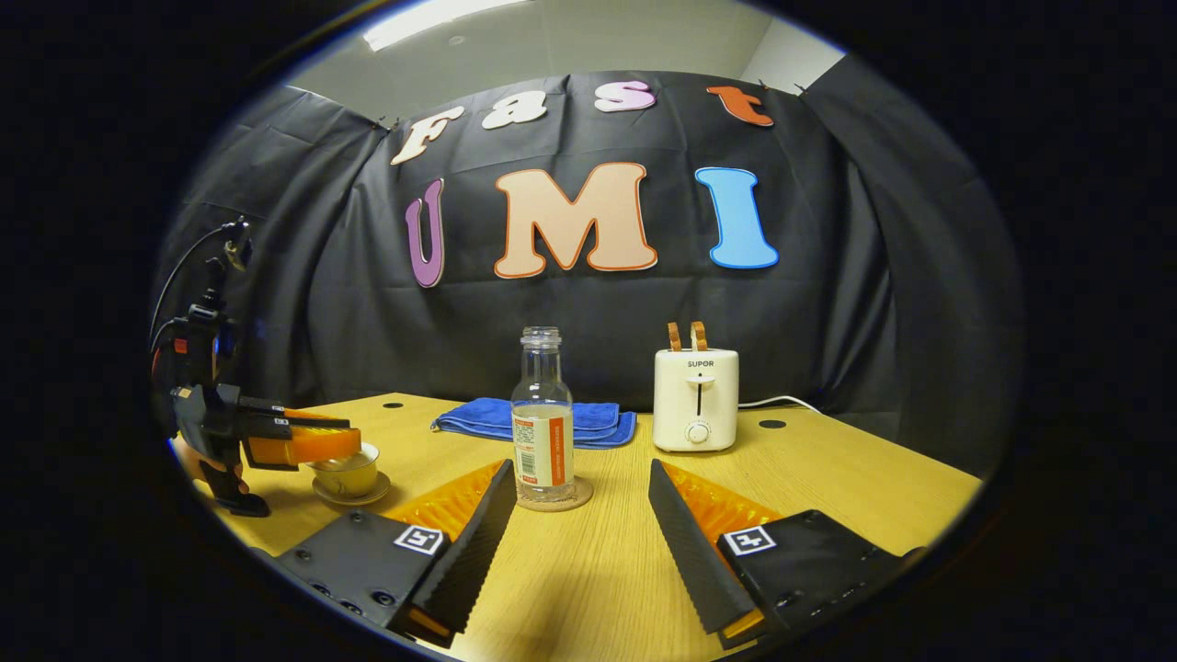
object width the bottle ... 5 centimetres
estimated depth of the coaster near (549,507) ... 24 centimetres
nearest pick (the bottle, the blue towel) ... The bottle
